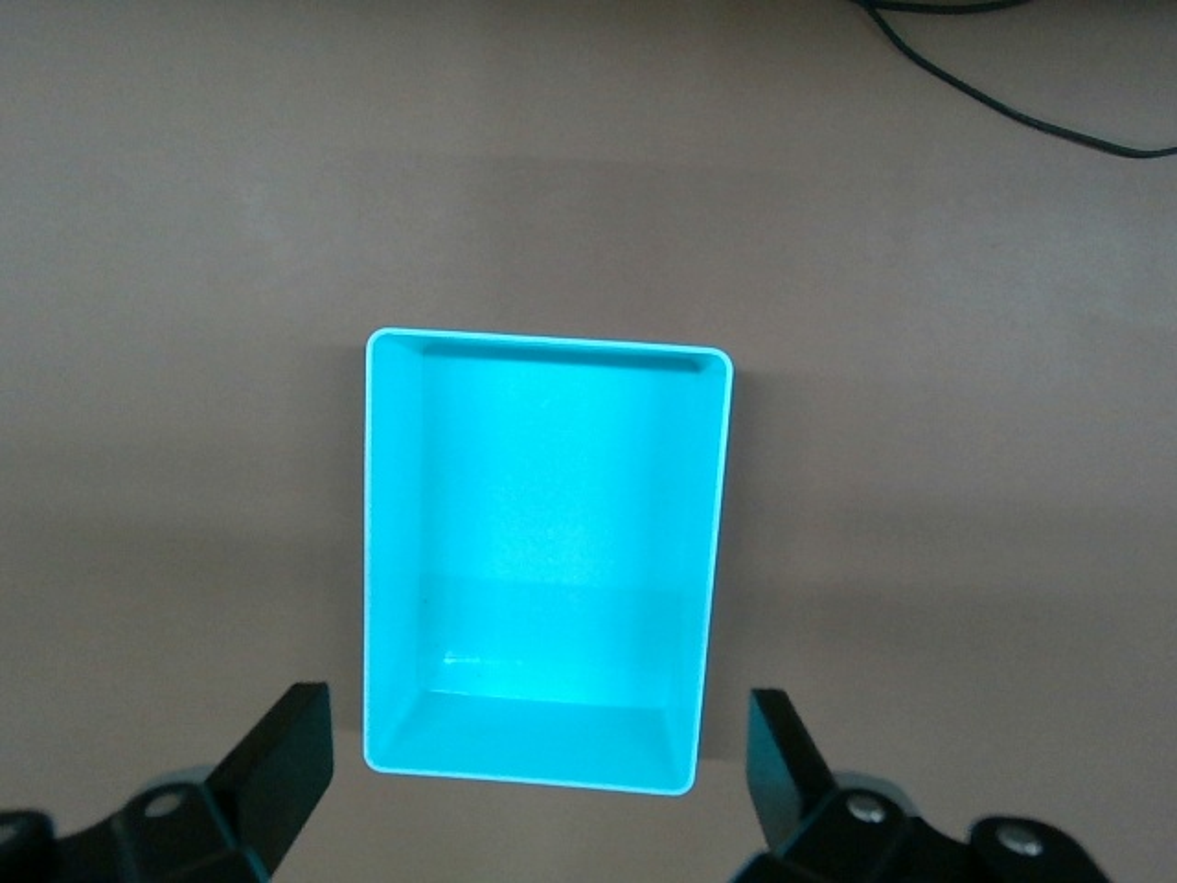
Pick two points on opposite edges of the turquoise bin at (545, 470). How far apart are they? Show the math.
Actual size ≈ 32.9 cm
Edge pixels: (522, 781), (552, 338)
Size in the image = √((552 - 522)² + (781 - 338)²) = 444 px
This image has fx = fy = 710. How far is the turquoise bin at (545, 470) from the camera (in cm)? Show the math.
Depth = focal length × actual size / size in the image = 710 × 32.9 / 444 = 52.6 cm
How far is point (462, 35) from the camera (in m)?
0.530
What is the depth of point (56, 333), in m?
0.577
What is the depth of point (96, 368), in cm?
58.0
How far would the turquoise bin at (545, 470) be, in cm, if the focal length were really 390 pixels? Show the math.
Depth = focal length × actual size / size in the image = 390 × 32.9 / 444 = 28.9 cm
